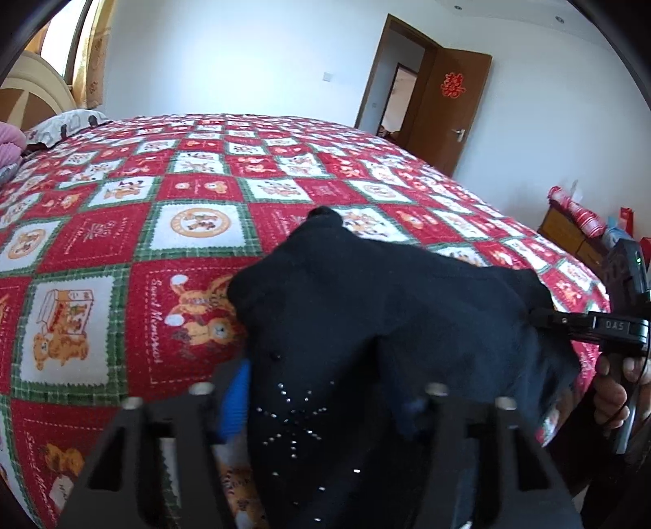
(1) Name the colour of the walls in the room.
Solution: White
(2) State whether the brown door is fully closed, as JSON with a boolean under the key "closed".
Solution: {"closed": false}
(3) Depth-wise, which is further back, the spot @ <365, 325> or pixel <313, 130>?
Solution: pixel <313, 130>
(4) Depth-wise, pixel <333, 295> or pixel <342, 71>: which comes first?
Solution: pixel <333, 295>
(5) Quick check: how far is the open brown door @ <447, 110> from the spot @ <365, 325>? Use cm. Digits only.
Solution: 303.0
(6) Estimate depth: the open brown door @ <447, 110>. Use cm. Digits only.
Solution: 201.9
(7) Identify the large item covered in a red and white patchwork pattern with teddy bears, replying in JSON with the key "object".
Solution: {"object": "bed"}
